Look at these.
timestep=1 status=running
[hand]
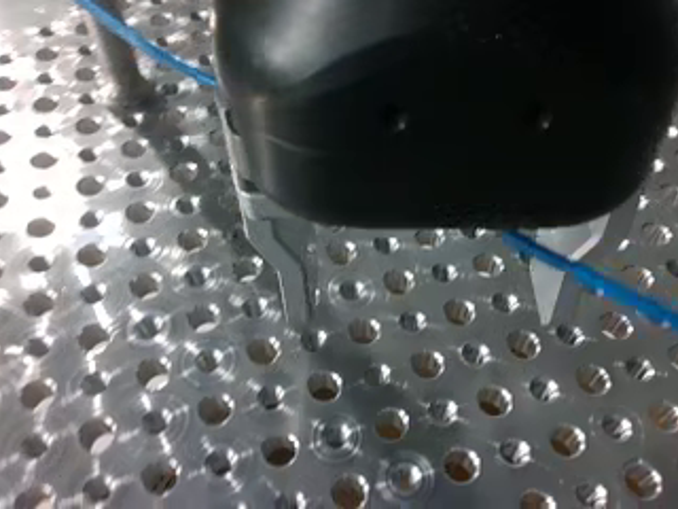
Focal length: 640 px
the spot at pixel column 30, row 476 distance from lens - 157 mm
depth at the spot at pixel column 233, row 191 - 210 mm
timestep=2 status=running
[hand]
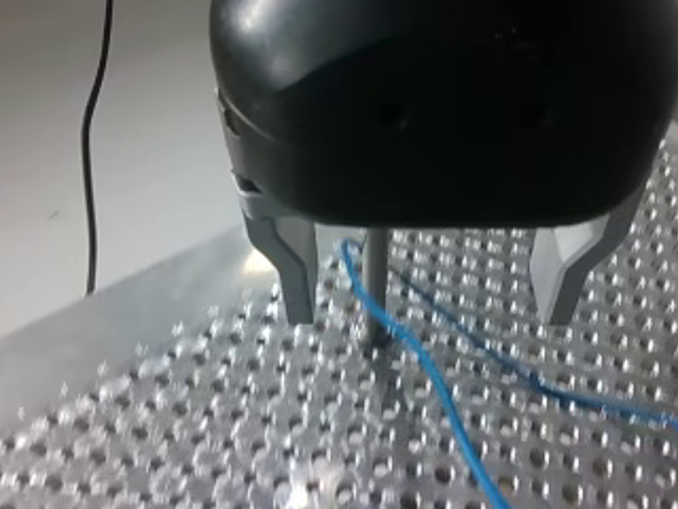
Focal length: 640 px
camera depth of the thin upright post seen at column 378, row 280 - 298 mm
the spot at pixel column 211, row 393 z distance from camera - 318 mm
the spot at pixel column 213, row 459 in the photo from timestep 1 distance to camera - 158 mm
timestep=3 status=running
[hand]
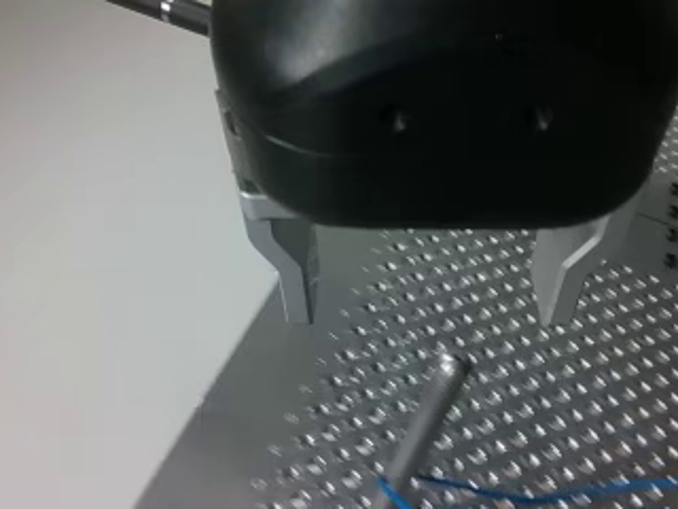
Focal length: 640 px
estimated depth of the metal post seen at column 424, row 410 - 217 mm
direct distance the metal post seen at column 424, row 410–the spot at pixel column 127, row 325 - 227 mm
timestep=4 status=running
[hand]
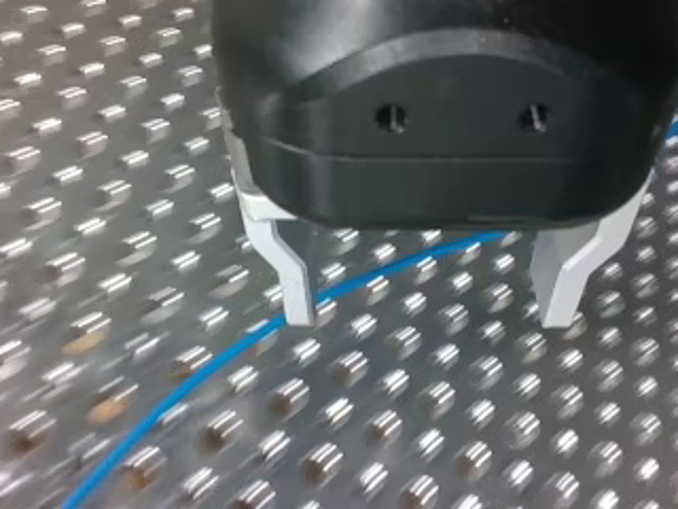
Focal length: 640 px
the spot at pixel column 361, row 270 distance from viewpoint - 207 mm
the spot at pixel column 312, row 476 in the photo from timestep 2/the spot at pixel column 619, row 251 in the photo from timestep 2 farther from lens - the spot at pixel column 619, row 251 in the photo from timestep 2
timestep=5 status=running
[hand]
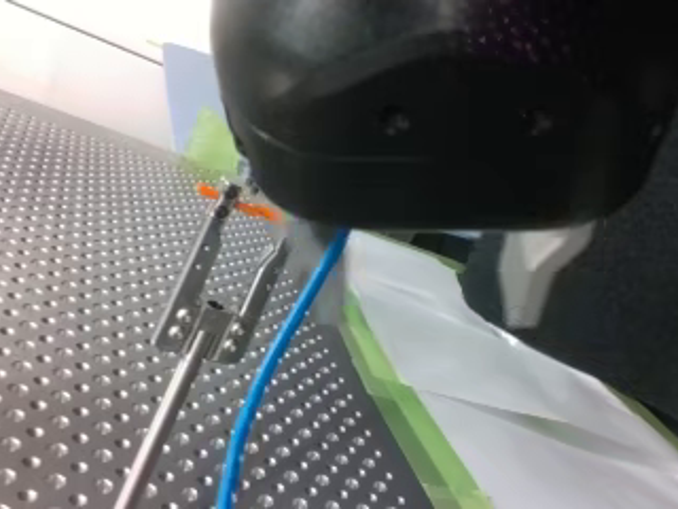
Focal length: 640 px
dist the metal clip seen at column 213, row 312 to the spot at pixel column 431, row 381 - 369 mm
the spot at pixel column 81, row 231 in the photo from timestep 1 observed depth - 200 mm
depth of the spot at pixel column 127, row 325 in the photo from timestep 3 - 385 mm
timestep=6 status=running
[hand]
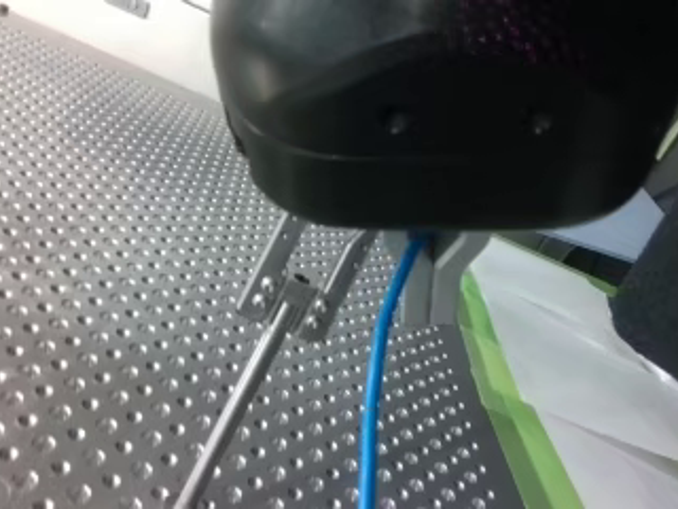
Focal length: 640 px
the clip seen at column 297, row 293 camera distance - 217 mm
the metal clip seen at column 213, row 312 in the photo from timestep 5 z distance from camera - 224 mm
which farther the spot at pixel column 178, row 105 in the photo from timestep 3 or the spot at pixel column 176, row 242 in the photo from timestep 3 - the spot at pixel column 178, row 105 in the photo from timestep 3
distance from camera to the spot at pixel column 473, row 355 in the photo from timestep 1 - 176 mm
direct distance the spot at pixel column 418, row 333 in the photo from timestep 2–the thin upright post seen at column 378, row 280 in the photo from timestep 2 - 54 mm
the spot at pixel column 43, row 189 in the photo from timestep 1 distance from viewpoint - 210 mm
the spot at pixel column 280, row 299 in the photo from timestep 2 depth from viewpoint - 355 mm
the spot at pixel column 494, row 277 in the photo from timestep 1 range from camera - 190 mm
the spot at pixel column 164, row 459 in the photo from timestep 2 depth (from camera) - 297 mm
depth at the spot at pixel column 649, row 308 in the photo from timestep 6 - 800 mm
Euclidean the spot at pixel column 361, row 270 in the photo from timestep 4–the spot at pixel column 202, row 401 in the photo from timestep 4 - 65 mm
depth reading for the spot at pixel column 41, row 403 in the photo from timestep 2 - 317 mm
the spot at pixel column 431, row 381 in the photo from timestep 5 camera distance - 559 mm
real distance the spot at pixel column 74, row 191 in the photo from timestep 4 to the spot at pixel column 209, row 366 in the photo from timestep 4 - 68 mm
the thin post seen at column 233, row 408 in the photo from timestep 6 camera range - 238 mm
